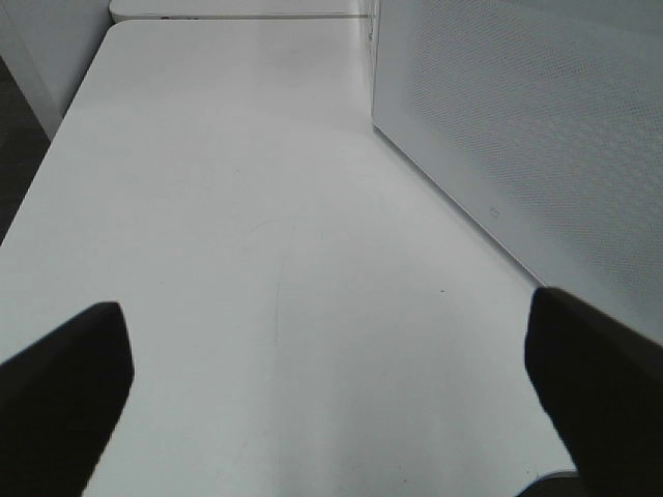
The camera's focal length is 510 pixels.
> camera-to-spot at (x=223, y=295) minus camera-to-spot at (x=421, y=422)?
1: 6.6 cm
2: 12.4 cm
1
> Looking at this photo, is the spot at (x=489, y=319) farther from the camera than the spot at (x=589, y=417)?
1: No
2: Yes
2
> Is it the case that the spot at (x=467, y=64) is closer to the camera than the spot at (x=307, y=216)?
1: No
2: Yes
2
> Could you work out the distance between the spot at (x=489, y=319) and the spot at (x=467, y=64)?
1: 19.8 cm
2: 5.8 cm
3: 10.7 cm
1
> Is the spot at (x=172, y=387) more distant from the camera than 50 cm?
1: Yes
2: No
2
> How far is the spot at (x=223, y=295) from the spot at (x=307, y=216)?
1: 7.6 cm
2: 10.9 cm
2
